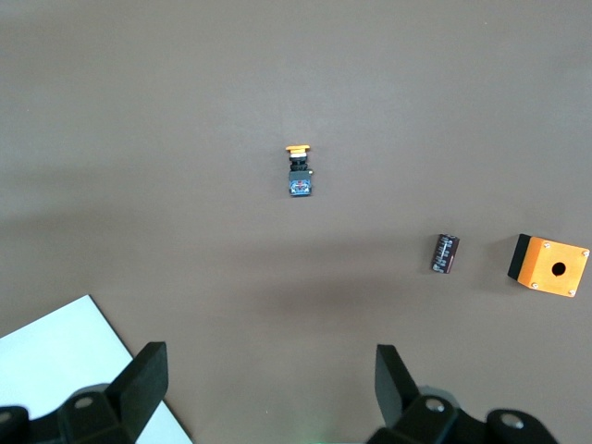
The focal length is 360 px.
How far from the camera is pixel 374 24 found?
555mm

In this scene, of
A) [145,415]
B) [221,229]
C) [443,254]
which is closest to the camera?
[145,415]

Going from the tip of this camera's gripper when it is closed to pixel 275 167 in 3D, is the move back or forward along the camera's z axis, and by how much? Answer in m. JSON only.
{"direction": "forward", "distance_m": 0.435}

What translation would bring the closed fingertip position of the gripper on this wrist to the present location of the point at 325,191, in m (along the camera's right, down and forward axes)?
(0.055, -0.114, 0.436)

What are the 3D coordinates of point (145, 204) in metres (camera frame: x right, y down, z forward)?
(-0.266, -0.032, 0.620)

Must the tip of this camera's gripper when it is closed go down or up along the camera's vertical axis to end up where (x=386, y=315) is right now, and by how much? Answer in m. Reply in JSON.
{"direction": "down", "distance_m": 0.102}

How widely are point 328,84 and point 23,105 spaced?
1.706 feet

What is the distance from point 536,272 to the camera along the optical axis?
541 millimetres

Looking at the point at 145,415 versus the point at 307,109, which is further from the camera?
the point at 307,109

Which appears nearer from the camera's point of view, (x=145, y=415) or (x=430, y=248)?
(x=145, y=415)

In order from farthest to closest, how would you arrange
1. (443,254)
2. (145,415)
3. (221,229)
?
(221,229)
(443,254)
(145,415)

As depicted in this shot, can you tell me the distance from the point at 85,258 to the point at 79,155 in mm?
183

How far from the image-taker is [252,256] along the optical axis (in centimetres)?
62.4

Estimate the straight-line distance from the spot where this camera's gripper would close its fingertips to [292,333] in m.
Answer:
0.498

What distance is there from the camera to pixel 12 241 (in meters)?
0.646

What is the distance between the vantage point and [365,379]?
64.8 cm

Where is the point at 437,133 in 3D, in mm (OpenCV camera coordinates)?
(224, -145, 575)

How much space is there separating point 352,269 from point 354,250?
0.034m

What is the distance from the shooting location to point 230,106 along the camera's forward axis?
1.926 feet

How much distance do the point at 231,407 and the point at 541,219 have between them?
2.104 feet

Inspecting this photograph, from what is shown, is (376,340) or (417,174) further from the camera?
(376,340)

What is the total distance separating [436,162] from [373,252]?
181 mm

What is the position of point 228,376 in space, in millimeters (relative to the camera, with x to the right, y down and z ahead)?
(-131, 285, 662)

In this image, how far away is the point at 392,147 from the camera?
0.583 metres

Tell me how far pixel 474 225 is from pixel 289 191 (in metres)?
0.314

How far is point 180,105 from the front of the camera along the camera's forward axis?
1.939 ft

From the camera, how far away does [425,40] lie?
0.554m
